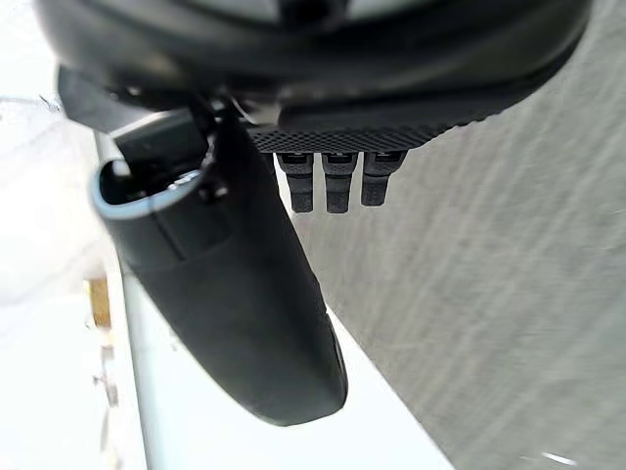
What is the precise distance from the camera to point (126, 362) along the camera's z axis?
82.5 cm

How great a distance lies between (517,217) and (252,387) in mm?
703

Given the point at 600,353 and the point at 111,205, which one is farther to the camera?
the point at 600,353

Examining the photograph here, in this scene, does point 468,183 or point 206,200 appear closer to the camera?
point 206,200

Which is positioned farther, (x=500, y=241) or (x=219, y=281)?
(x=500, y=241)

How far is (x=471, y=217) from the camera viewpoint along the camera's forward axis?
0.694 metres

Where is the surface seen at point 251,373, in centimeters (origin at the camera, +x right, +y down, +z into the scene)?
(-1.5, 2.9, 6.5)

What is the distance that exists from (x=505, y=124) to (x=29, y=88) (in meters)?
1.537

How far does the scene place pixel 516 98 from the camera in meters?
0.060

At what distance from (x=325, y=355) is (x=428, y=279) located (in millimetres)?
805

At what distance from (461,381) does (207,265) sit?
905 millimetres

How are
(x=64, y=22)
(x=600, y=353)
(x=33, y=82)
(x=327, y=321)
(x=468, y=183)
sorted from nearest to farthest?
(x=64, y=22) < (x=327, y=321) < (x=600, y=353) < (x=468, y=183) < (x=33, y=82)

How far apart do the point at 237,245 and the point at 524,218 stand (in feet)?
2.322

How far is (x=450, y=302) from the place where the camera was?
2.532 feet

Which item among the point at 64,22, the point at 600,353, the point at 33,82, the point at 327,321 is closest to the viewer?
the point at 64,22

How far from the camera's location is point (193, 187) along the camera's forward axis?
0.149ft

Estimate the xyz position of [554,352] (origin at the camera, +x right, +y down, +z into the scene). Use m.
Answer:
(0.475, 0.225, 0.596)

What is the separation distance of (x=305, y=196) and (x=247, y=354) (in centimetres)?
11.0

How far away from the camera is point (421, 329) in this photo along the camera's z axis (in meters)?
0.862

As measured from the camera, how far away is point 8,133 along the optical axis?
107.5 centimetres

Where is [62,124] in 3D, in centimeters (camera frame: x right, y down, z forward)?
(-100.9, -45.5, 114.5)

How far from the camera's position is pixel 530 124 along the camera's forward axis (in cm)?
57.5

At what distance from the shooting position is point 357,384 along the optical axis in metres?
0.954
